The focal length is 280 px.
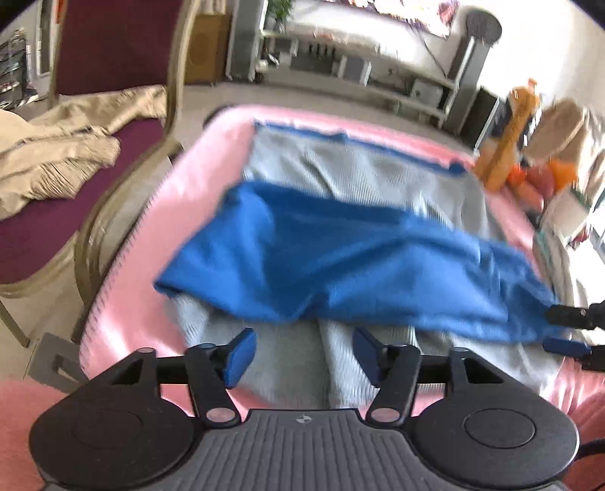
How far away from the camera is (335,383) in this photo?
18.4cm

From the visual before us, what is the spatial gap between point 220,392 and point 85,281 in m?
0.266

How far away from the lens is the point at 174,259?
0.670 feet

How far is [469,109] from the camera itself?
6.146 feet

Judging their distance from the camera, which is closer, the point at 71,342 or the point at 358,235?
the point at 71,342

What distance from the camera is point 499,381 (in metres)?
0.066

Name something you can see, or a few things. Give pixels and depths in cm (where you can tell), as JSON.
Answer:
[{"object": "chair", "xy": [113, 49]}, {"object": "orange bottle", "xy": [518, 125], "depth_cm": 39.5}, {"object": "pink blanket", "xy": [125, 286], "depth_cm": 21.1}]

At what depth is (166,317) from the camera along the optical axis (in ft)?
0.661

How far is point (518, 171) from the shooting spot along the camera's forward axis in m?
0.498

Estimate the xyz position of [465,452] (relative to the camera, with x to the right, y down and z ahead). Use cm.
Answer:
(3.4, 3.9, 4.2)

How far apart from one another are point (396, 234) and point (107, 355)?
0.276 m

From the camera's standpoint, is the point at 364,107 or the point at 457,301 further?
the point at 364,107

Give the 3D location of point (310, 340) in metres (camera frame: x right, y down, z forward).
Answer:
(0.004, 0.058, 0.211)

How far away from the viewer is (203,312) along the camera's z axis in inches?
7.82

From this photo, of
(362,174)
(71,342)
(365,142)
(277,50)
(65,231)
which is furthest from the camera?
(277,50)

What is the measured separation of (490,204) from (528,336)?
32.3 cm

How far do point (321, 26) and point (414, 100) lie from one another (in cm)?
98.8

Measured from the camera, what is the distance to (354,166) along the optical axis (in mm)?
413
